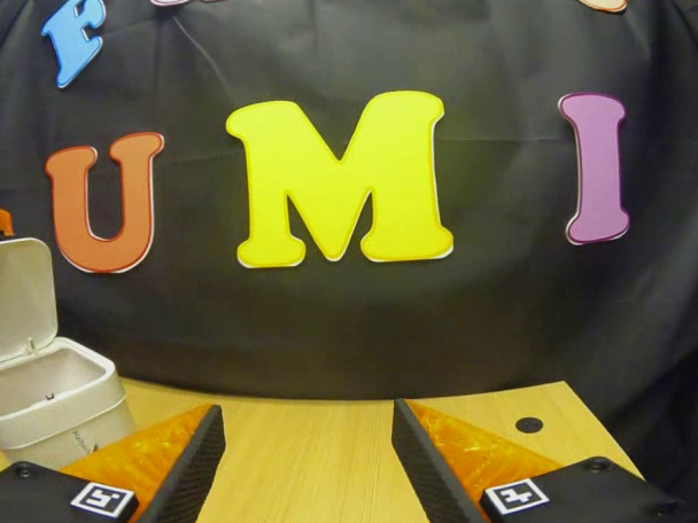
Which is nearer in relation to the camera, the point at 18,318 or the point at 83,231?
the point at 18,318

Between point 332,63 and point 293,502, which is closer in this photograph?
point 293,502

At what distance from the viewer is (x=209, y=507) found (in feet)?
1.39

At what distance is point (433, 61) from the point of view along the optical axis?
0.59 metres

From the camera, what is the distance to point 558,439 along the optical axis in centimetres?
56.1

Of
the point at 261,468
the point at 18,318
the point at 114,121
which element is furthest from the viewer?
the point at 114,121

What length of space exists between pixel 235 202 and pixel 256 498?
60.5 centimetres

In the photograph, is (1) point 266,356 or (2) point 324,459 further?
(1) point 266,356

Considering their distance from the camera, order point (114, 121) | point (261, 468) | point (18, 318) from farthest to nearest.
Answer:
point (114, 121) > point (261, 468) > point (18, 318)

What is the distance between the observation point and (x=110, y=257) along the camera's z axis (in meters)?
0.69

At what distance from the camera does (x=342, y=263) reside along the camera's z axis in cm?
67.0

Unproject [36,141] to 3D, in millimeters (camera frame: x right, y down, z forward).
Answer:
(-803, -349, 637)

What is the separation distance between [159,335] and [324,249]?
441 millimetres

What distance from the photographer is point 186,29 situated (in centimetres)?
58.5

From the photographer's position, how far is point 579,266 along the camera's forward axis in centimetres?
65.8

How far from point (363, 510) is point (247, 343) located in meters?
0.44

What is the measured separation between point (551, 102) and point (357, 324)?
25.13 inches

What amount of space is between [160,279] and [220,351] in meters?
0.22

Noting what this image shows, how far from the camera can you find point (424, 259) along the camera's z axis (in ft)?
2.18

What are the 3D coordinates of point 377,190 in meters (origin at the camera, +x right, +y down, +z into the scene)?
(0.052, -0.142, 0.640)

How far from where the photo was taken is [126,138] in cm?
64.0

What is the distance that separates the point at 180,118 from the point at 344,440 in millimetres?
807

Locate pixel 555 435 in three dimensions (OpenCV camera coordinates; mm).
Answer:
(428, 400, 577)
